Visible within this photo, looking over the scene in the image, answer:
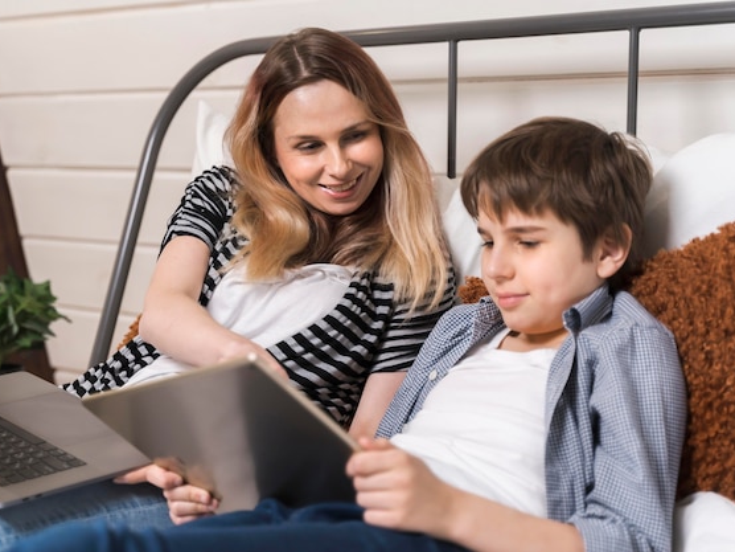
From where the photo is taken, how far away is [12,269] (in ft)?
8.36

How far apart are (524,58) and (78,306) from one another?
1383 millimetres

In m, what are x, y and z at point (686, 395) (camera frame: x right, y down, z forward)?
(0.33, 0.12, 1.06)

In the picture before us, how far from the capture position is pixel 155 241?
2338 millimetres

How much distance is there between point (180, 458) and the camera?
41.3 inches

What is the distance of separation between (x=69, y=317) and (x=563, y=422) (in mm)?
1821

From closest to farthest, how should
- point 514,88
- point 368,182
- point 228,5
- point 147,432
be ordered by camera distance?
1. point 147,432
2. point 368,182
3. point 514,88
4. point 228,5

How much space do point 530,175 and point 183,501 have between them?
512 mm

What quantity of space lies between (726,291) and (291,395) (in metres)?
0.51

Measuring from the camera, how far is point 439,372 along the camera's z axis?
1.25 meters

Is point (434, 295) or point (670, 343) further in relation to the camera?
point (434, 295)

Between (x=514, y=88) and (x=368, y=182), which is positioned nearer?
(x=368, y=182)

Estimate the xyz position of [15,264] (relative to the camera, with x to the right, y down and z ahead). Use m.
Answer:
(-0.91, -0.03, 2.64)

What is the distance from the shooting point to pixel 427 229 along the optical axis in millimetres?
1429

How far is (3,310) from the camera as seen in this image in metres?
2.22

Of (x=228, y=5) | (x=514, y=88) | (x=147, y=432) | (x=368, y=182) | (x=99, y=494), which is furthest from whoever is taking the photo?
(x=228, y=5)

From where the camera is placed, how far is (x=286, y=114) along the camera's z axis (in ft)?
4.69

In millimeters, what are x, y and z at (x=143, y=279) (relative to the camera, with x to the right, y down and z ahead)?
(-522, 9, 2385)

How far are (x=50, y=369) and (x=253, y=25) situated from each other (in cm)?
117

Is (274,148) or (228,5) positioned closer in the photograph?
(274,148)

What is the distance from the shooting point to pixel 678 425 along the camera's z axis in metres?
1.03

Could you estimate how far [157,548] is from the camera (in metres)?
0.80

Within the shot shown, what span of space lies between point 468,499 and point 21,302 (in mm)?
1552
